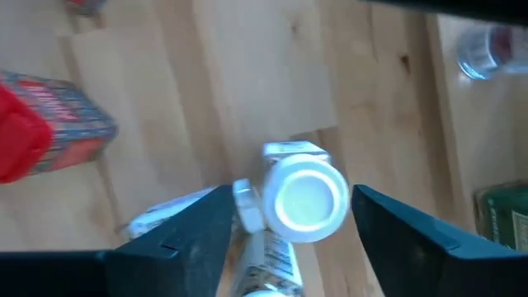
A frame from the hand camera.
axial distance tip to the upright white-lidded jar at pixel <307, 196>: 20 mm
